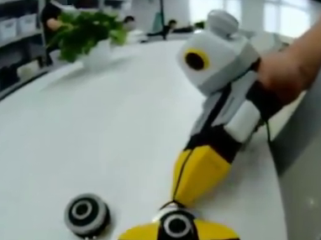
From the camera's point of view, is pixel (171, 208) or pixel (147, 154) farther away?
pixel (147, 154)
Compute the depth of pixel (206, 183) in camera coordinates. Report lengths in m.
Around 0.127m.
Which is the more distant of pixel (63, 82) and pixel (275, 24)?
It would be pixel (275, 24).
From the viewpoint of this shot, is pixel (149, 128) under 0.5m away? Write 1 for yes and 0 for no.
1
